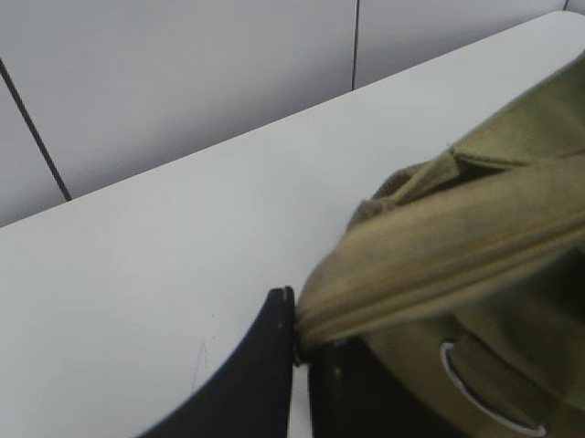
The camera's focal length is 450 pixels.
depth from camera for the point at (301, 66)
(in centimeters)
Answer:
52.9
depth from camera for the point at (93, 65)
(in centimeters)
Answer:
40.4
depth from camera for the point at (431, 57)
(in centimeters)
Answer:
64.0
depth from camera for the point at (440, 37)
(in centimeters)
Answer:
62.4
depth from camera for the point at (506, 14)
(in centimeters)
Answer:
66.7
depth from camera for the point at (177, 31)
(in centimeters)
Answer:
42.6
